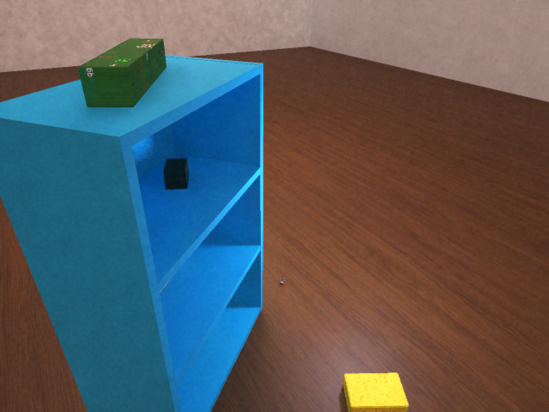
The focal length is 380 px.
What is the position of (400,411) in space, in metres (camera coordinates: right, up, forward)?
(0.218, -0.357, 0.659)

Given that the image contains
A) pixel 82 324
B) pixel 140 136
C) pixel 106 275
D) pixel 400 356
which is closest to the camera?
pixel 140 136

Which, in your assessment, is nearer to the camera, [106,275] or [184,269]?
[106,275]

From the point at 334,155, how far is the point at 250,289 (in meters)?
0.957

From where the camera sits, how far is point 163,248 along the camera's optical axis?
18.85 inches

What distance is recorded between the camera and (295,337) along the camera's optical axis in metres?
0.816

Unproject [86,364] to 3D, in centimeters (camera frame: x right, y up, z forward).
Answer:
(-27.1, -22.8, 54.6)

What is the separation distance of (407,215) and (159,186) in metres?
0.887

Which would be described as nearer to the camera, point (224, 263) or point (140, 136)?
point (140, 136)

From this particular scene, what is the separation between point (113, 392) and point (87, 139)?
412 millimetres

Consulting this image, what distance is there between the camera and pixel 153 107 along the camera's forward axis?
1.297ft

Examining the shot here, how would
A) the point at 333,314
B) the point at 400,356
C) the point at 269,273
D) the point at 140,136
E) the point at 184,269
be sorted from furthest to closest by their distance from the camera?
the point at 269,273 > the point at 333,314 > the point at 400,356 > the point at 184,269 > the point at 140,136

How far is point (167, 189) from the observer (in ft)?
2.000

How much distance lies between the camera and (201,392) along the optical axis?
69.0 cm

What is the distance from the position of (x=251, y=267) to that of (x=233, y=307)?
0.121 m

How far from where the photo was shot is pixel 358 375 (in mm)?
701

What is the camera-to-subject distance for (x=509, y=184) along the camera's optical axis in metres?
1.451

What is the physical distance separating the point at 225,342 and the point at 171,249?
1.263 feet

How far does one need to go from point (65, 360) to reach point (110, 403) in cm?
23.7

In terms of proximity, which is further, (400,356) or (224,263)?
(400,356)

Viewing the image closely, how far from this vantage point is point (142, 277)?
15.94 inches

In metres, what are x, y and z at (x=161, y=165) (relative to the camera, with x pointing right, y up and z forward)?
(-0.205, 0.074, 0.689)

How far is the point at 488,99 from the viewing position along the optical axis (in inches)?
98.22
